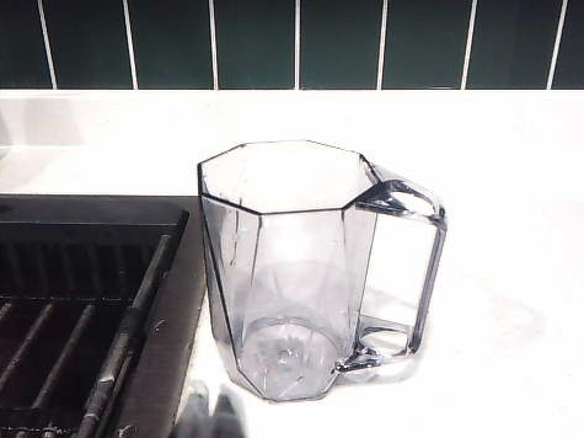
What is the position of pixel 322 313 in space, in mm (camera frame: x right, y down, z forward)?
(13, 39, 237)

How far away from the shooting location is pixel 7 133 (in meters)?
0.531

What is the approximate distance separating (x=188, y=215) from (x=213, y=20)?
19.6 centimetres

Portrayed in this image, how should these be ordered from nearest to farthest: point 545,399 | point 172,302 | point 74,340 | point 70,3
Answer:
point 545,399 → point 172,302 → point 74,340 → point 70,3

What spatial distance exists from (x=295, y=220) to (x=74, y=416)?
0.691 feet

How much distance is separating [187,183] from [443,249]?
216 mm

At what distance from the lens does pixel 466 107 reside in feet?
1.708

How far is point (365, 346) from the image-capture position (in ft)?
0.882

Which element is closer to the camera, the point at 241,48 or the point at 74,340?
the point at 74,340

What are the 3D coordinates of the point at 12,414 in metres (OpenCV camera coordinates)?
(-0.166, 0.116, 0.333)

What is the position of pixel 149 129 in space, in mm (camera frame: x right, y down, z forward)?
(-137, -86, 529)

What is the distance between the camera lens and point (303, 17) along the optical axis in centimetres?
49.4

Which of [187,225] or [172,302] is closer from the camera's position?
[172,302]

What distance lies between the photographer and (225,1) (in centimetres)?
48.7

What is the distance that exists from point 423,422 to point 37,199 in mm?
324

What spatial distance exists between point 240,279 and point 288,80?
332 millimetres

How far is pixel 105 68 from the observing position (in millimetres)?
514

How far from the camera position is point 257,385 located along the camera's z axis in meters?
0.261

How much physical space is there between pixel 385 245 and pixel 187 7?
279 mm

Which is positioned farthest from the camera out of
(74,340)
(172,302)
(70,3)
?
(70,3)

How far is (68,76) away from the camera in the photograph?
1.699 feet

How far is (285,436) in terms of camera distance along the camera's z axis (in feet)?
0.807

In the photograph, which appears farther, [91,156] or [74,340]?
[91,156]
